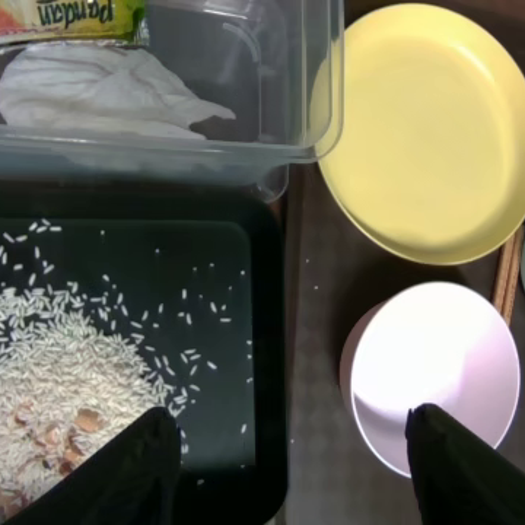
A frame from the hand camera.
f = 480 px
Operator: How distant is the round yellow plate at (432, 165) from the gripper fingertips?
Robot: roughly 296 millimetres
